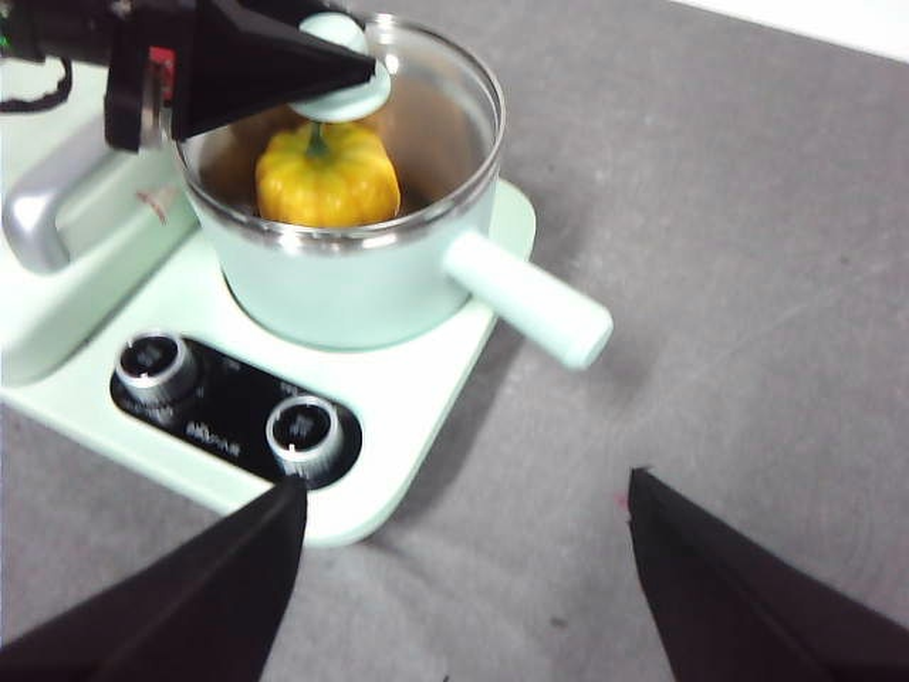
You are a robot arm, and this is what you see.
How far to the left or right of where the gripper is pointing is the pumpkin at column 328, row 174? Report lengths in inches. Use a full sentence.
The left/right displacement of the pumpkin at column 328, row 174 relative to the tool tip is 3 inches left.
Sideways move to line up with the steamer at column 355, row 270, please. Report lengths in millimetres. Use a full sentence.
Seen from the wrist camera, the steamer at column 355, row 270 is offset from the fingertips by 50 millimetres left.
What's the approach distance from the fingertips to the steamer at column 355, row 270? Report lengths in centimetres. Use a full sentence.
The remaining forward travel before the fingers are even with the steamer at column 355, row 270 is 17 centimetres.
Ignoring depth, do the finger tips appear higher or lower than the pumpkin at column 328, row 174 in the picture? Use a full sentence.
In the picture, the finger tips appear lower than the pumpkin at column 328, row 174.
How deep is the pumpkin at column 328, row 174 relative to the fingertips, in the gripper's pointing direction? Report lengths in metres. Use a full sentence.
The axial distance from the jaws to the pumpkin at column 328, row 174 is 0.25 metres.
